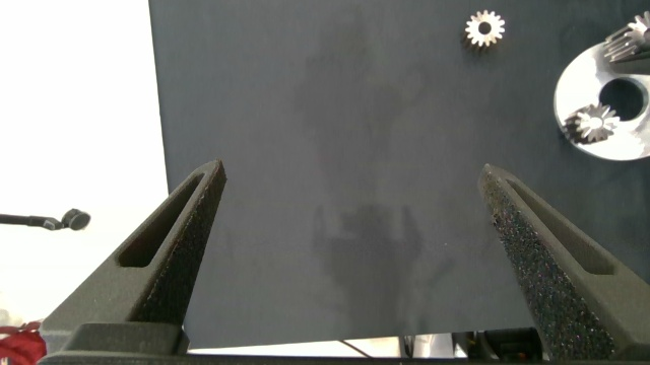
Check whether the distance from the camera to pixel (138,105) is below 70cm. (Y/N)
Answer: Y
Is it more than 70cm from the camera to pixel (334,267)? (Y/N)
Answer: N
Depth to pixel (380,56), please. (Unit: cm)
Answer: Roughly 42cm
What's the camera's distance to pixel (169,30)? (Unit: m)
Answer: Roughly 0.46m
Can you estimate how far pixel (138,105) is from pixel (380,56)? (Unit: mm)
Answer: Roughly 342mm
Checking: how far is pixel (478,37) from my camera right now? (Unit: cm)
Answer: Roughly 38cm
